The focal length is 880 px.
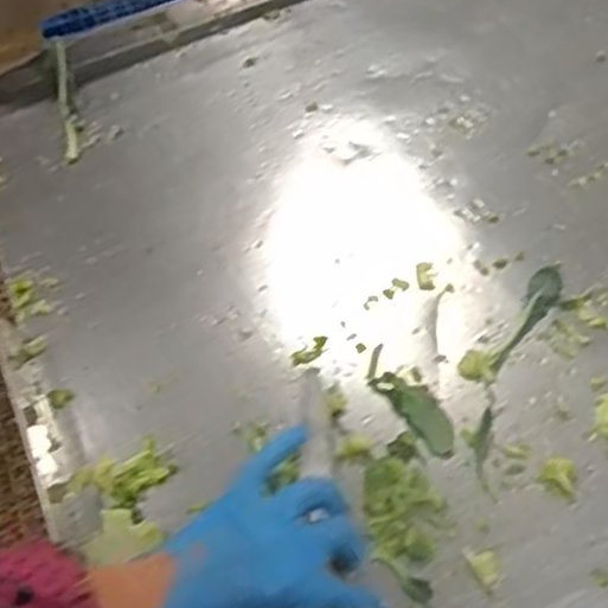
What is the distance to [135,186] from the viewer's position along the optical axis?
2.861ft

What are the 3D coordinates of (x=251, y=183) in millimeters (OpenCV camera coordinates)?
(-48, -115, 849)

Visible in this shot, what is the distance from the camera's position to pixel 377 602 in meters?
0.549

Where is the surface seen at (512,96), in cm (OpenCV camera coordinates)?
(20.9, -20.7, 86.2)

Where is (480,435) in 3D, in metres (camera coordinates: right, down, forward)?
(0.128, 0.095, 0.631)

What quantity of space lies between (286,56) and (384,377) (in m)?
0.432

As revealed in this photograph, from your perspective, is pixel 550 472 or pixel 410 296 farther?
pixel 410 296

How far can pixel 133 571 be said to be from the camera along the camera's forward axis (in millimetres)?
498

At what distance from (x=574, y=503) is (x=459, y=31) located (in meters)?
0.541

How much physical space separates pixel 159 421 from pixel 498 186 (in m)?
0.362

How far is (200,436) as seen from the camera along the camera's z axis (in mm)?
680

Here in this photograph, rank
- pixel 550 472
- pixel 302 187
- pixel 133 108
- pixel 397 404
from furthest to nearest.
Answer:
1. pixel 133 108
2. pixel 302 187
3. pixel 397 404
4. pixel 550 472

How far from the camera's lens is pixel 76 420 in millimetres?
720

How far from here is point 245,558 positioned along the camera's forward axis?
498mm

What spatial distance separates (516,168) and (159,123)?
14.45 inches

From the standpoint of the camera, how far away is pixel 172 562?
0.500m

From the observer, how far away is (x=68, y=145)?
3.035 ft

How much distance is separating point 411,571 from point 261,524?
131 millimetres

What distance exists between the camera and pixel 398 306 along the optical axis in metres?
0.722

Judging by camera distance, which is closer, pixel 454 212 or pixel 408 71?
pixel 454 212

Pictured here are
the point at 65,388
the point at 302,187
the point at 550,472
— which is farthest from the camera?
the point at 302,187

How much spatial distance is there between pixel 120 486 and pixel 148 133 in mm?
400

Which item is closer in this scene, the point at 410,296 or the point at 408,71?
the point at 410,296
